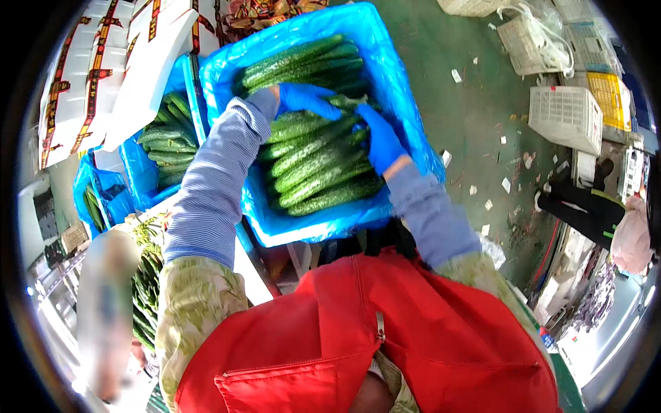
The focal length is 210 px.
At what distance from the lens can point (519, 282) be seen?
59.88 inches

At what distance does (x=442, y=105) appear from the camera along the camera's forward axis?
1088 millimetres

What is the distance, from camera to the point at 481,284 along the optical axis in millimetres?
195

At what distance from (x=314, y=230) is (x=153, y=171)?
684mm

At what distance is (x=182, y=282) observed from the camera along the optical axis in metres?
0.149

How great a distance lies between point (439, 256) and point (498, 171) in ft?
4.661

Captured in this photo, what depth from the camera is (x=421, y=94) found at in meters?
1.068

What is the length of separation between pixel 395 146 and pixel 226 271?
30.2cm

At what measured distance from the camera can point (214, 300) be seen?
15.2 centimetres

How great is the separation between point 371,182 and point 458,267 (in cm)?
25.7

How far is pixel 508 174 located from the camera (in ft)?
3.974

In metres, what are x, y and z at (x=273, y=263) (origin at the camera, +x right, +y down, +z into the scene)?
(-0.292, 0.249, 0.862)

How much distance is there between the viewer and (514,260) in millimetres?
1437

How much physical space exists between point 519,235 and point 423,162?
1801mm

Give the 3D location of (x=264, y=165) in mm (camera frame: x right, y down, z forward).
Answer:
(-179, -95, 468)

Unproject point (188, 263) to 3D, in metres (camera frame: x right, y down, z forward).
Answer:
(-0.151, 0.057, 0.163)

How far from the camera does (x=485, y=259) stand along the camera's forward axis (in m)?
0.226
